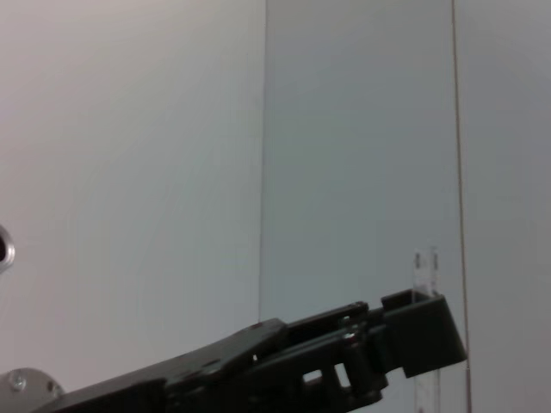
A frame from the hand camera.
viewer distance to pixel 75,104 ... 70.8 centimetres.
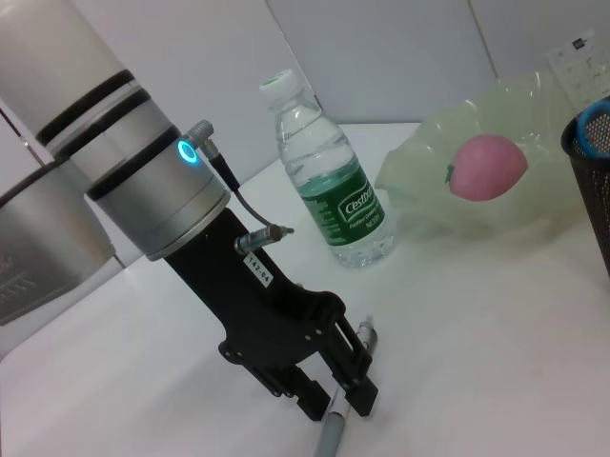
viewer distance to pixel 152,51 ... 81.9 centimetres.
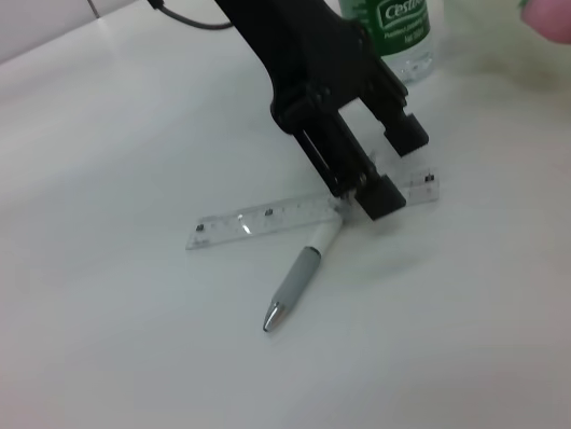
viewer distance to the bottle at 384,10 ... 44.1 centimetres.
